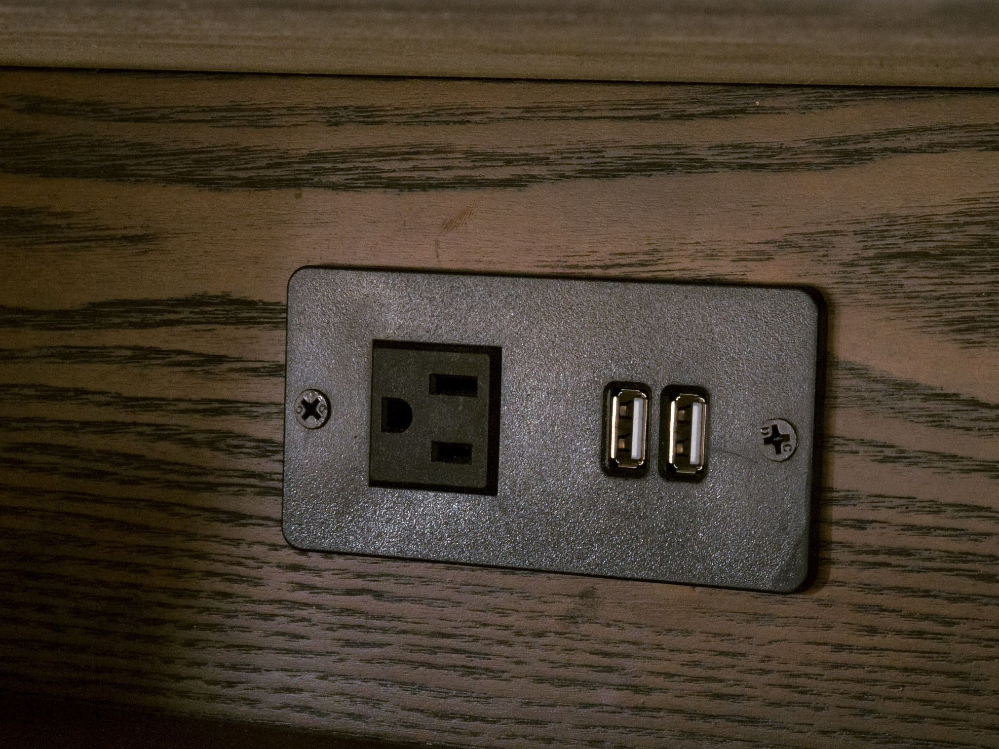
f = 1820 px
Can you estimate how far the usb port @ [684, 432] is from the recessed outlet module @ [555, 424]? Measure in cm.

About 2.4 centimetres.

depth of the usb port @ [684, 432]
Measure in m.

About 0.328 metres.

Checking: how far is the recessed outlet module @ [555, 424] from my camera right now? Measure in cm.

About 33.2 centimetres.

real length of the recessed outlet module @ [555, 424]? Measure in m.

About 0.097 metres.

